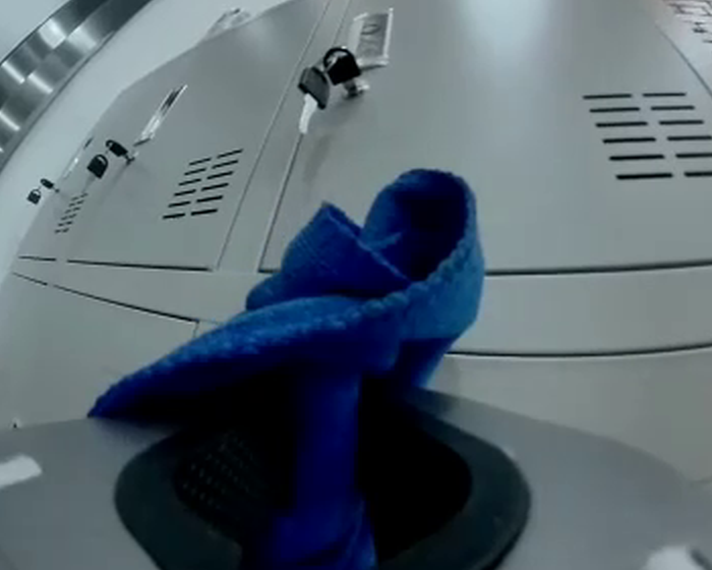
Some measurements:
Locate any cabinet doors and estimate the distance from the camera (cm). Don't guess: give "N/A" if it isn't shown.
(592, 210), 11.0 cm
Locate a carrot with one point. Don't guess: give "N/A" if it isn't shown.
N/A
